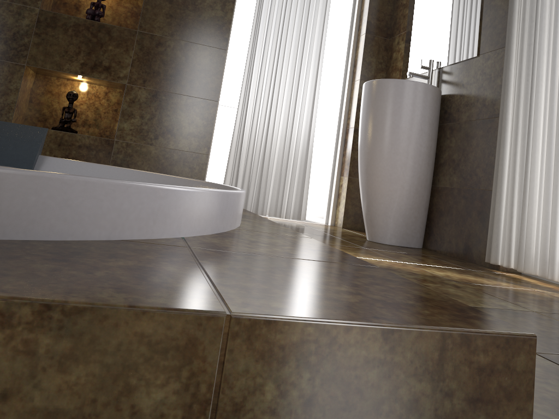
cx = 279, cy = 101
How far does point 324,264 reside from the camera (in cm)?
75

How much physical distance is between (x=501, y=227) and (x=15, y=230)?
2.05m

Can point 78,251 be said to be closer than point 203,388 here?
No

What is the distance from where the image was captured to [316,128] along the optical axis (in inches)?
153

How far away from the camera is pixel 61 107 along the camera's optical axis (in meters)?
3.12

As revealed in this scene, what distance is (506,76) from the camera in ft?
7.35

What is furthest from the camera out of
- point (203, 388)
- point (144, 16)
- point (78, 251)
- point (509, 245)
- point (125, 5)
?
point (125, 5)

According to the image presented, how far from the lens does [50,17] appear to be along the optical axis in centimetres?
290

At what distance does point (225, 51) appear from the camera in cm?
319

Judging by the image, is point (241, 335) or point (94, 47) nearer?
point (241, 335)

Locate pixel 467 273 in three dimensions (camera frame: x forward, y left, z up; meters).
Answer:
(1.87, -0.74, -0.68)

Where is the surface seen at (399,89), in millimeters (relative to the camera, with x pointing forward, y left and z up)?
(2599, -660, 65)

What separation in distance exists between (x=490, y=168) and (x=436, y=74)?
30.3 inches

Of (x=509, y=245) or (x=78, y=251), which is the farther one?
(x=509, y=245)

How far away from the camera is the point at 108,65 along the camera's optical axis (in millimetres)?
2964

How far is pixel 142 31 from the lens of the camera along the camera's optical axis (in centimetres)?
305

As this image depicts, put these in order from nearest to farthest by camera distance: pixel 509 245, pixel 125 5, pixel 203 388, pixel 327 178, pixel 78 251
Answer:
pixel 203 388, pixel 78 251, pixel 509 245, pixel 125 5, pixel 327 178

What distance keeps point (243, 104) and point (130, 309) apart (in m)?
2.75

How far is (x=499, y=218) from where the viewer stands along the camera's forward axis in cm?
211

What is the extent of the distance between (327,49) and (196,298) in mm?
3635

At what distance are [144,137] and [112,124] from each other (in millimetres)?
366

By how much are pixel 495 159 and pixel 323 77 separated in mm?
1909

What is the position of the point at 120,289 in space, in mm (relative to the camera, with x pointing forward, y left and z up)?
(433, 146, -173)
